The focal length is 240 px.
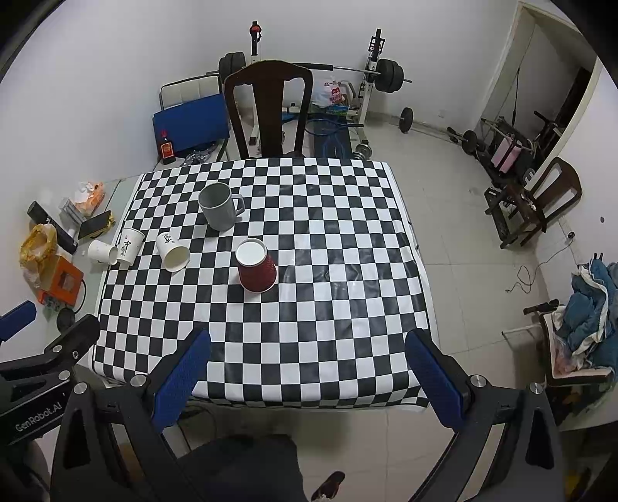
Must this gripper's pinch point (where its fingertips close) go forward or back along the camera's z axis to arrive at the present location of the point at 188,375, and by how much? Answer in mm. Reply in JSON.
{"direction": "back", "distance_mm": 45}

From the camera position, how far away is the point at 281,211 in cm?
61.0

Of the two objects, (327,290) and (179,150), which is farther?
(179,150)

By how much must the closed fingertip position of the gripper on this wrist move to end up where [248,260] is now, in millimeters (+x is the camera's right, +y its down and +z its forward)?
(-107, -41, 294)

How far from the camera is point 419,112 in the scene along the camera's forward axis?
2026 millimetres

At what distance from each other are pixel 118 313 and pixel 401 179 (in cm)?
195.2

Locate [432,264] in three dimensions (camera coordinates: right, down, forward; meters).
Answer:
(0.797, 0.014, 1.375)

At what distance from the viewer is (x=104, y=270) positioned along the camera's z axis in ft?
1.647

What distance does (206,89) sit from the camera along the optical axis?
1.001 m

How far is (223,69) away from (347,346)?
6.471 ft

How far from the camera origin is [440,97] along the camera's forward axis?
179.4 centimetres

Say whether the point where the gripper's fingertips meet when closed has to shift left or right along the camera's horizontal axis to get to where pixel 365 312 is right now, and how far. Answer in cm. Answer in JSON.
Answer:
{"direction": "right", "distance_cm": 12.6}

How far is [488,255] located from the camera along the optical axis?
1448 mm

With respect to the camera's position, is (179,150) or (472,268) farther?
(472,268)

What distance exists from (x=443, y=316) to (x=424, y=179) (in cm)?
117.7

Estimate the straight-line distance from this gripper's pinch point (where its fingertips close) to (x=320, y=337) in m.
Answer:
0.357

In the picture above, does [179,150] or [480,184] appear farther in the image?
[480,184]

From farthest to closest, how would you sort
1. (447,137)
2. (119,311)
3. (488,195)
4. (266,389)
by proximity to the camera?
(447,137) > (488,195) > (119,311) > (266,389)

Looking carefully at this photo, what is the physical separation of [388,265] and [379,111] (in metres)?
2.304

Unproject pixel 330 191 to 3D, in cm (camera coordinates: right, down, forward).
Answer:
(6.7, -20.1, 65.2)

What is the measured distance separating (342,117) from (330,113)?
0.380ft

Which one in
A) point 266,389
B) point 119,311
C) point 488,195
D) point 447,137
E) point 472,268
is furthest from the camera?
point 447,137

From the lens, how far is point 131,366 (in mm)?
399

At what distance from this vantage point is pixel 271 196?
2.072 feet

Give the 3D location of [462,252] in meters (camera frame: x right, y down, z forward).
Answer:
(1.102, -0.072, 1.438)

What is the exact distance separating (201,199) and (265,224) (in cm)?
17.4

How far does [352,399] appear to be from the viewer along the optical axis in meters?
0.420
